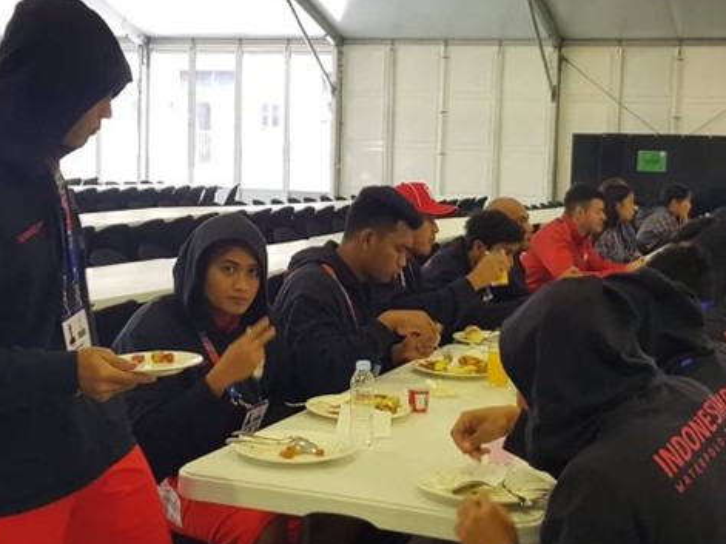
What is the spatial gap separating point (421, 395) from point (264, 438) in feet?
1.95

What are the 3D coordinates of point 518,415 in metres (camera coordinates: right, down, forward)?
(0.35, 0.33, 2.38)

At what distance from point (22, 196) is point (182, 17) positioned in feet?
51.2

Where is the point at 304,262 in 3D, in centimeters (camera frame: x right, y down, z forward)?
(-19, -3, 340)

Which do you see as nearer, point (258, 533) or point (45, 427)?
point (45, 427)

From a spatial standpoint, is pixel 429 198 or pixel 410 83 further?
pixel 410 83

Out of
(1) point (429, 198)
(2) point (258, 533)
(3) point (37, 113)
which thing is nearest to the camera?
(3) point (37, 113)

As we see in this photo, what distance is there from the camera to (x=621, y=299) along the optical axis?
182 centimetres

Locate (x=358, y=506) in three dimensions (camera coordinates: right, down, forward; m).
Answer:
(-0.01, 0.46, 2.10)

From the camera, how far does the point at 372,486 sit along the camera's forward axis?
219 centimetres

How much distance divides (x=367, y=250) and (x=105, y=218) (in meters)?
4.99

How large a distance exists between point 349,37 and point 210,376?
1476cm

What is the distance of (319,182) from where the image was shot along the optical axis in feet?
57.4

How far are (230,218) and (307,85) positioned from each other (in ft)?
48.8

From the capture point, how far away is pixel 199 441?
260cm

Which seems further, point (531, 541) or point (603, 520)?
point (531, 541)

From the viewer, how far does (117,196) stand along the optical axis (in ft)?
39.1

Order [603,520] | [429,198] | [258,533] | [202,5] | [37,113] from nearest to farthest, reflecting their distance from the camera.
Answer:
1. [603,520]
2. [37,113]
3. [258,533]
4. [429,198]
5. [202,5]

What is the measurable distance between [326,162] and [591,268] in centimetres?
1176

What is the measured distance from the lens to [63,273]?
2.04 metres

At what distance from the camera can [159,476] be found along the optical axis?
2.68 m

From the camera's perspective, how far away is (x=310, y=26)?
1648 cm

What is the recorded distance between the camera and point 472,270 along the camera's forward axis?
4.61 metres
